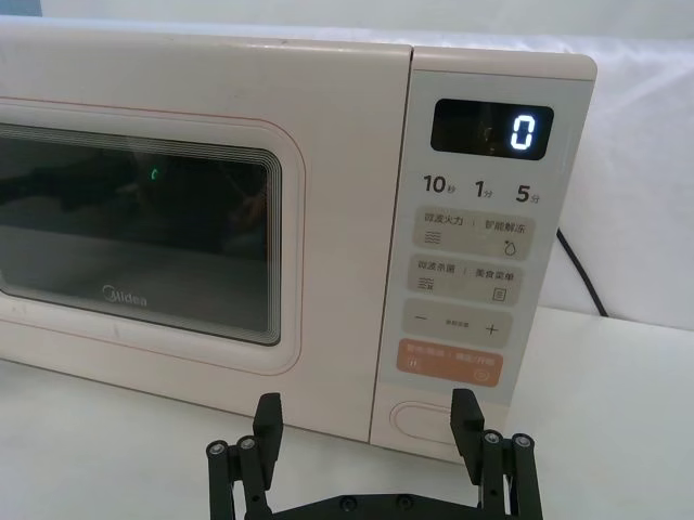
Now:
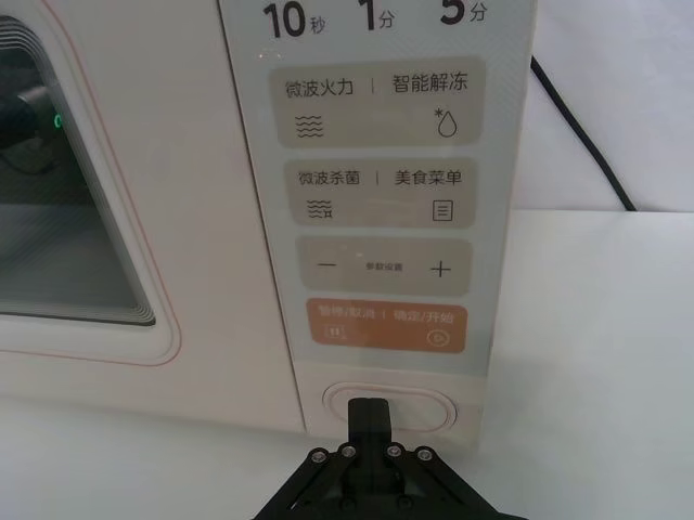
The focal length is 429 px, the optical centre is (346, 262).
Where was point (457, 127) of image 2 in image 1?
[515, 250]
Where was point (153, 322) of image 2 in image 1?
[275, 343]
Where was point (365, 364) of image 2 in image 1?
[428, 389]
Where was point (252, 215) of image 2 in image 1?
[381, 281]
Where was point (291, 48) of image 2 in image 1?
[433, 197]
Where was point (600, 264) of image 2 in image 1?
[579, 353]
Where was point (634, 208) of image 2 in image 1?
[606, 314]
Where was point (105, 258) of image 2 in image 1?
[261, 294]
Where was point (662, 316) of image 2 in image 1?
[623, 397]
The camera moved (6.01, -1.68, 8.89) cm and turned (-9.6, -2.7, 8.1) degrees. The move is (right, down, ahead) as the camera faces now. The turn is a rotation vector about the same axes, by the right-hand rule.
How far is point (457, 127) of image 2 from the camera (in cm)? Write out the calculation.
Match in image 1: (515, 250)
Lens distortion: small
With the camera's turn undone = (515, 250) rotated by (9.6, 2.7, -8.1) degrees = (534, 150)
Parallax in x = 534 - 457 = 77 px
Pixels from centre = 534 - 346 = 188 px
Depth = (focal length * move right - pixels from centre * move ahead) / parallax = (429 * 6.01 - 188 * 8.89) / 77 = (2578.29 - 1671.32) / 77 = 906.97 / 77 = 11.8 cm
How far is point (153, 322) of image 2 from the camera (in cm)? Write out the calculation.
Match in image 1: (275, 343)
Lens distortion: small
With the camera's turn undone = (275, 343) rotated by (9.6, 2.7, -8.1) degrees = (304, 278)
Parallax in x = 304 - 153 = 151 px
Pixels from centre = 304 - 346 = -42 px
Depth = (focal length * move right - pixels from centre * move ahead) / parallax = (429 * 6.01 - (-42) * 8.89) / 151 = (2578.29 - (-373.38)) / 151 = 2951.67 / 151 = 19.5 cm
